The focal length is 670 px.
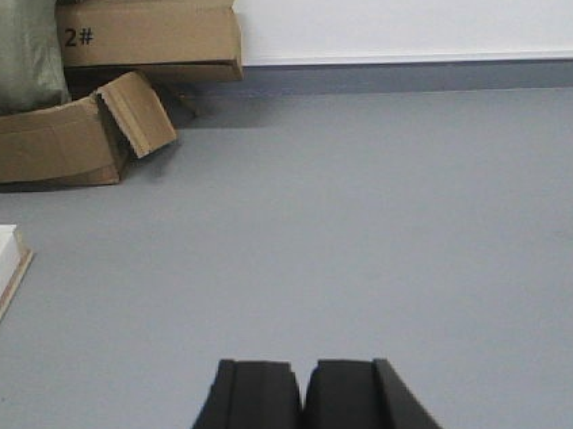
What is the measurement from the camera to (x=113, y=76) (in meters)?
1.99

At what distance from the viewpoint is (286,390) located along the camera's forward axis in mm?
121

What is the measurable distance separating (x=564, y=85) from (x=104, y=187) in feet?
5.18

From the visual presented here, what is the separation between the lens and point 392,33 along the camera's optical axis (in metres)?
2.24

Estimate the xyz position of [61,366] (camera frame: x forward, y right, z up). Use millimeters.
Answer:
(1350, -449, -304)

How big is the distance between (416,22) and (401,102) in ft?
0.86

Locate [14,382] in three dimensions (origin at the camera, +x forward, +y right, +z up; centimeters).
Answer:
(131.8, -52.9, -32.8)

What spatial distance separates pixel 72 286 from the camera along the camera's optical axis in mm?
1552

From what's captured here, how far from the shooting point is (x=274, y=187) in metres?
1.87

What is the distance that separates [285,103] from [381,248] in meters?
0.85

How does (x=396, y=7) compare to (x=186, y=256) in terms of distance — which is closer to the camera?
(x=186, y=256)

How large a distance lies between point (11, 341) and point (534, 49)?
72.63 inches

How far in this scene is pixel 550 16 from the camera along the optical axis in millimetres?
2199

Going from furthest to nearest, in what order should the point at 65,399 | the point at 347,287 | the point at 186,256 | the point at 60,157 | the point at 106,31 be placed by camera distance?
1. the point at 106,31
2. the point at 60,157
3. the point at 186,256
4. the point at 347,287
5. the point at 65,399

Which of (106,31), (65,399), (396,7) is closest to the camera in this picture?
(65,399)

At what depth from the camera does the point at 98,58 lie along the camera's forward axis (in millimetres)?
1948

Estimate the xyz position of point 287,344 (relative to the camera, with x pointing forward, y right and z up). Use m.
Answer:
(1.374, 0.003, -0.268)

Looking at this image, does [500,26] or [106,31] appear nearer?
[106,31]

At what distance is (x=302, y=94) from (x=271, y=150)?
0.40 meters

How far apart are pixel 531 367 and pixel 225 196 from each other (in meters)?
0.91

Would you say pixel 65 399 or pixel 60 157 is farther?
pixel 60 157

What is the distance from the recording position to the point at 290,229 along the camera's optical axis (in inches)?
67.05

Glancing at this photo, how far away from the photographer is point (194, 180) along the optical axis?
1.92 metres
